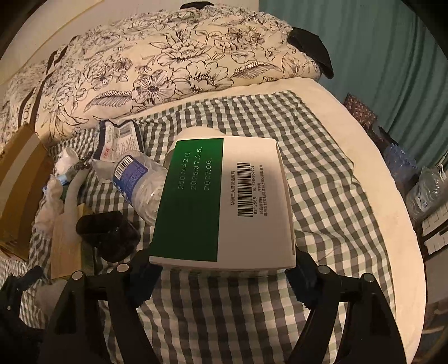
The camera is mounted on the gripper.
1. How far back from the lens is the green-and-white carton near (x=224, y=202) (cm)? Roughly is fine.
I'd estimate 9 centimeters.
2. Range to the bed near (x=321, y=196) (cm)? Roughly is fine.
I'd estimate 18 centimeters.
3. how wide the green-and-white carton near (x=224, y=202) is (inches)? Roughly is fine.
I'd put it at 3 inches.
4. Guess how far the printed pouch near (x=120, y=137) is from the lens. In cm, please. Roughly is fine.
About 24 centimeters from the camera.
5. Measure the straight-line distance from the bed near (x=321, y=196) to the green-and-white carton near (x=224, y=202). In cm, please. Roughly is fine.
I'd say 15 centimeters.
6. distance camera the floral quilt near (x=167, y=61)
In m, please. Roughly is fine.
Maybe 0.30 meters.
